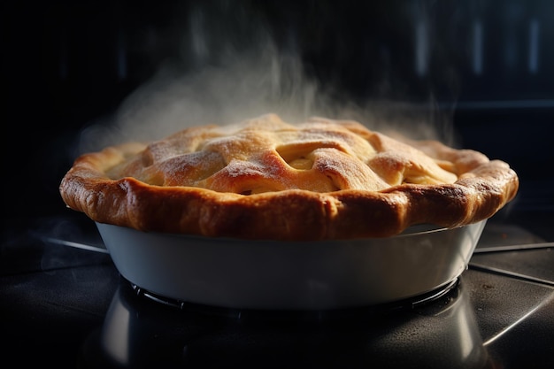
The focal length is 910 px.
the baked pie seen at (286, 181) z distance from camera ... 54 cm.
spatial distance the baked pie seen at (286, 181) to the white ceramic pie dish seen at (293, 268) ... 6 cm.
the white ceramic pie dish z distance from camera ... 49 cm.
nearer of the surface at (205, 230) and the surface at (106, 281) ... The surface at (205, 230).
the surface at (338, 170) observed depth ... 54 cm.
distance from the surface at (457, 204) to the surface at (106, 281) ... 23 cm.
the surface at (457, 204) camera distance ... 51 cm.
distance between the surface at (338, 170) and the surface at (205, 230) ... 10 cm.
